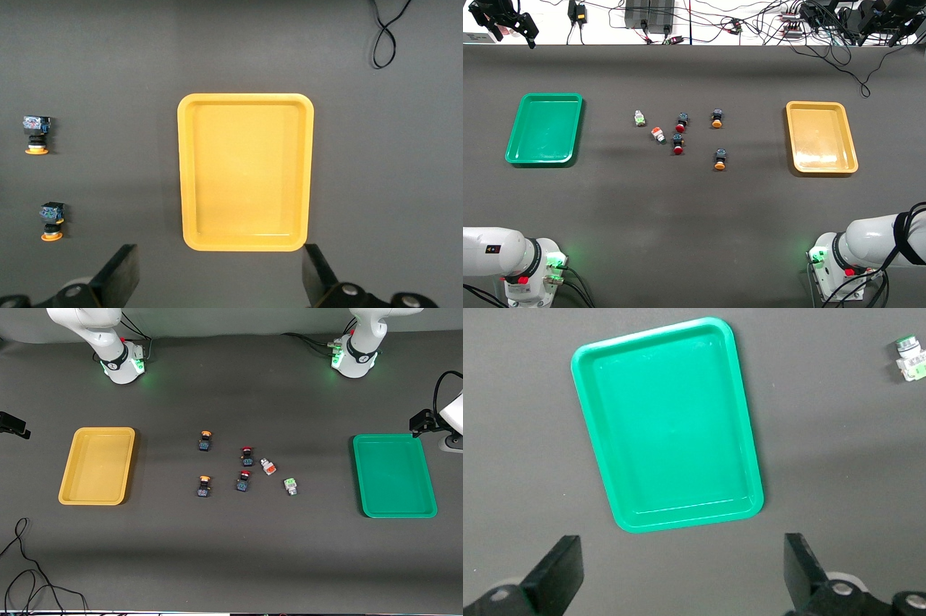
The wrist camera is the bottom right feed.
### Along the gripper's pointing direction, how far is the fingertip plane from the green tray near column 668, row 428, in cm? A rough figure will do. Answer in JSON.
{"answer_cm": 43}

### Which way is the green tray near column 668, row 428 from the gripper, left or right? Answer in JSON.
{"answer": "left"}

